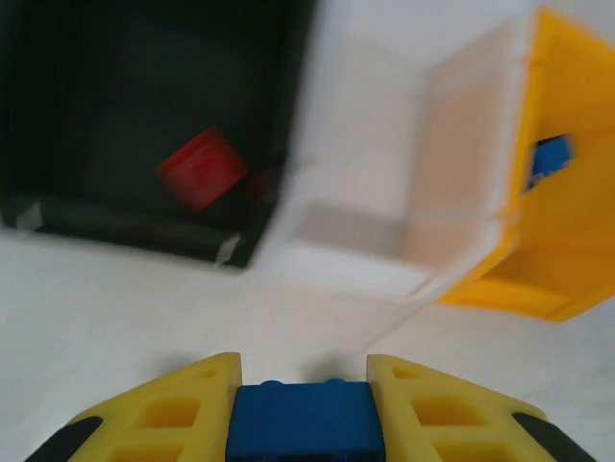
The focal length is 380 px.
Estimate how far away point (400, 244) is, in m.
0.27
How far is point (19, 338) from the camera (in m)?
0.20
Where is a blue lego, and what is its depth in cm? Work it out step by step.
Location: (328, 421)
Edge pixels: (231, 420), (379, 420)
Size in pixels = 379 - 231 = 148 px
Actual size: about 2.6 cm
Depth = focal length * actual size / size in pixels = 380 * 2.6 / 148 = 6.7 cm
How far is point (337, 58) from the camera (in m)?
0.25
